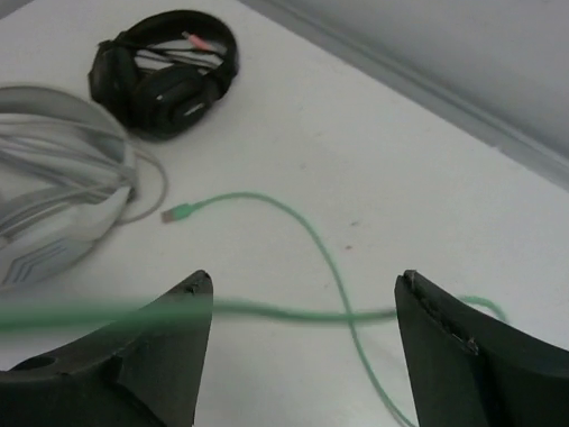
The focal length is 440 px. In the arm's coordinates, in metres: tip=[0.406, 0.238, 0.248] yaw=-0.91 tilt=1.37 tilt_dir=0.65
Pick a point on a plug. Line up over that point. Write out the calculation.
Plug: pixel (176, 212)
Going straight down, the gripper lands at: (301, 396)
Error right in the picture: about -0.128 m
Error up in the picture: about 0.178 m
Picture right, in the arm's axes = (cos(yaw), sin(yaw)) = (cos(-0.91), sin(-0.91)) = (0.614, -0.790)
Picture up, in the arm's axes = (-sin(yaw), cos(yaw)) = (0.790, 0.614)
Move = error right * picture right + error up * picture up = -0.128 * (0.614, -0.790) + 0.178 * (0.790, 0.614) = (0.062, 0.210) m
Goal = tip + move = (0.406, 0.238) + (0.062, 0.210) = (0.468, 0.448) m
Distance to move = sqrt(0.062^2 + 0.210^2) = 0.219 m
Lined up before moving (within 0.02 m)? 0.219 >= 0.02, so no
